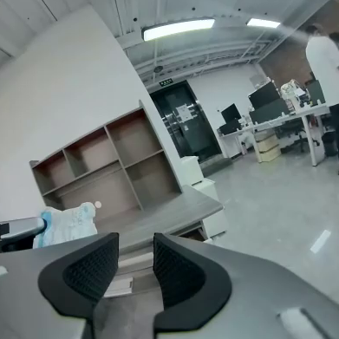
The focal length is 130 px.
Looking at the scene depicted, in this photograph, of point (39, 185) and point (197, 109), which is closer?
point (39, 185)

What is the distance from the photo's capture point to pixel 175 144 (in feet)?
12.054

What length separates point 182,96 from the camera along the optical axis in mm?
3582

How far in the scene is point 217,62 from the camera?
313.8 centimetres

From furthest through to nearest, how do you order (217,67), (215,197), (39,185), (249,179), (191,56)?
(217,67), (191,56), (249,179), (215,197), (39,185)

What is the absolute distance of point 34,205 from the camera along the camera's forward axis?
0.677 m

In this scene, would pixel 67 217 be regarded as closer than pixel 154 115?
Yes

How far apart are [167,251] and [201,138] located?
3.879m

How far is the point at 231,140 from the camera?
3.696m

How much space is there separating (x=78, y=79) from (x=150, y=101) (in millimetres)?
599

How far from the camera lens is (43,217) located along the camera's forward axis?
0.147 metres

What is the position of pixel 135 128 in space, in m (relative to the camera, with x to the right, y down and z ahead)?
(-0.213, -0.270, 0.811)

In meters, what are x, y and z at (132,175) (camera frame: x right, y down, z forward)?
(-0.241, 0.040, 0.825)

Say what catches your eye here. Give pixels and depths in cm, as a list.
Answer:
- desk (160, 219): 54.1 cm

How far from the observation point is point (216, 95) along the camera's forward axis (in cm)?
357.8

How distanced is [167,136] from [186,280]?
83.4 centimetres

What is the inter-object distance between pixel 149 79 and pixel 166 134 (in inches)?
119.44

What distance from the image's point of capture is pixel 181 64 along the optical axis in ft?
9.591
